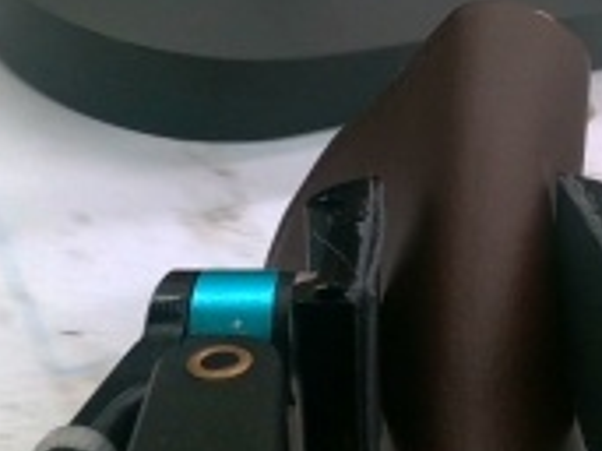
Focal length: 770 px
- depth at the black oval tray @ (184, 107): 221 mm
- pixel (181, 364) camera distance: 76 mm
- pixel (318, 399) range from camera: 83 mm
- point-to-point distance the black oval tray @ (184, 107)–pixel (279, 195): 36 mm
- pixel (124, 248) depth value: 200 mm
